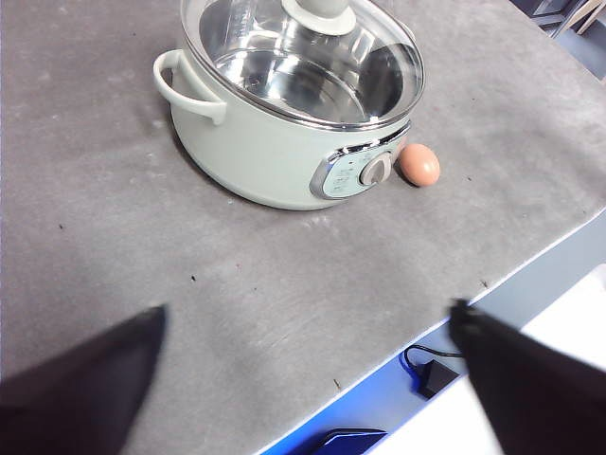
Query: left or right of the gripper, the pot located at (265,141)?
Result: left
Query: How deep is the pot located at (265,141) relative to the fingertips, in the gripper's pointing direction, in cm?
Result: 26
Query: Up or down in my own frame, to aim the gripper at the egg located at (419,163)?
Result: down
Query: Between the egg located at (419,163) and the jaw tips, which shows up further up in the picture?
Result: the egg located at (419,163)
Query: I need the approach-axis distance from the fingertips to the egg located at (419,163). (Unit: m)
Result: 0.40
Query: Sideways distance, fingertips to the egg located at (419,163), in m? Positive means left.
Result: -0.13
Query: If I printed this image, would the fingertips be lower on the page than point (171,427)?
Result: no
